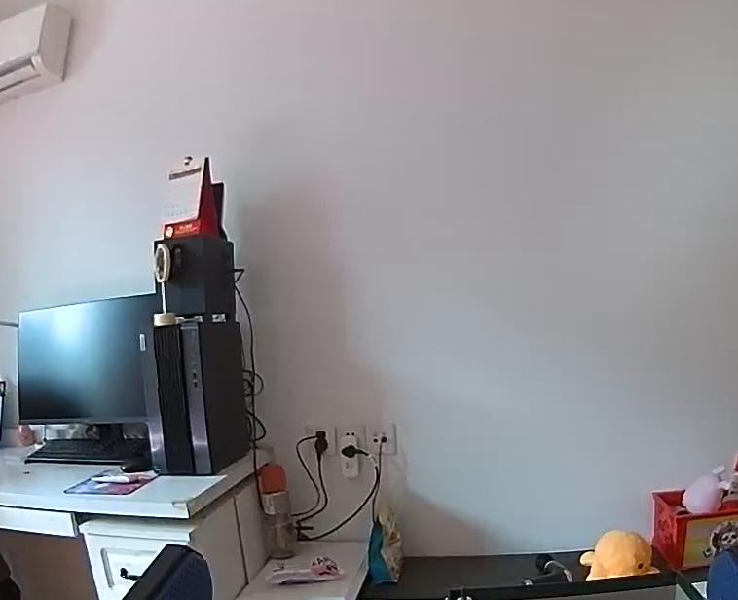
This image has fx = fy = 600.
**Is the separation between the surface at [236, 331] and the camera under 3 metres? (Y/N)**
Y.

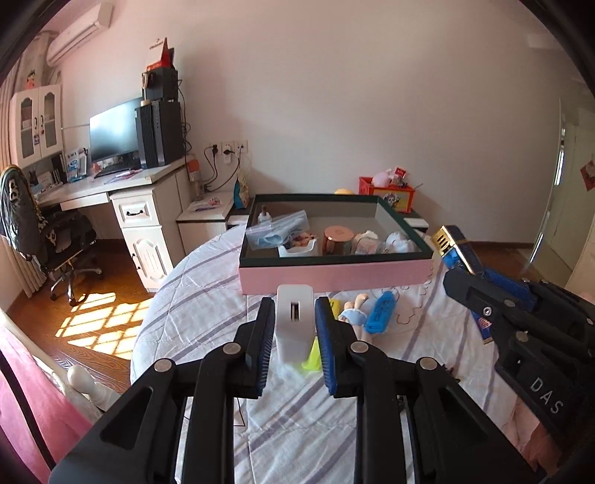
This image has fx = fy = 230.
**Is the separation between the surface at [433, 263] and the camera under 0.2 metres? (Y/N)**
N.

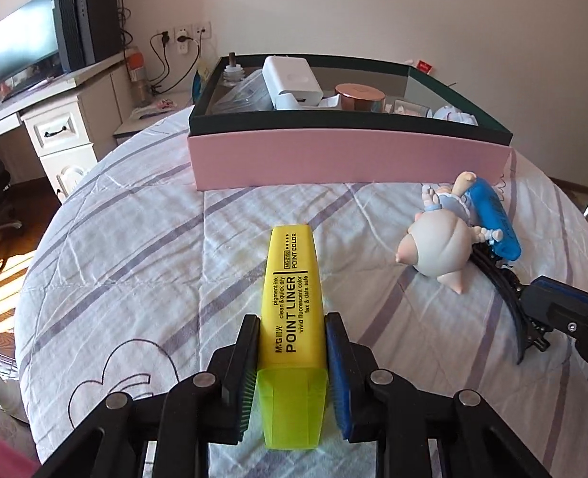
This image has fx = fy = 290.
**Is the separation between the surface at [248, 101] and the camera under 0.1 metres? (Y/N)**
N.

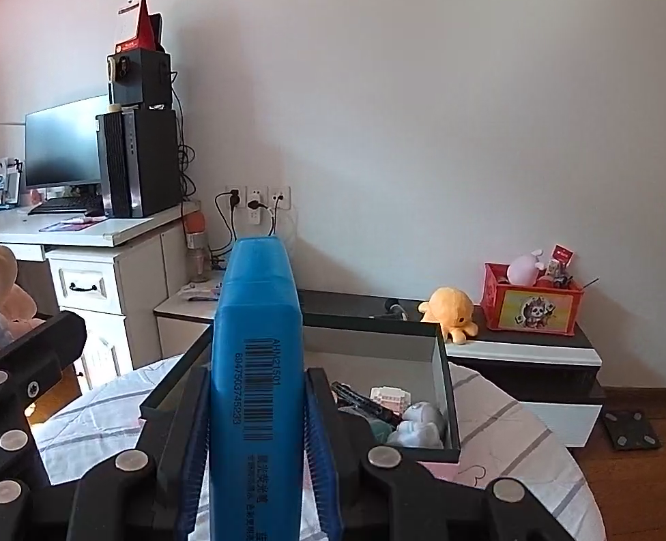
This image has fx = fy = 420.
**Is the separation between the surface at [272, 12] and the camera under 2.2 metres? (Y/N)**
Y.

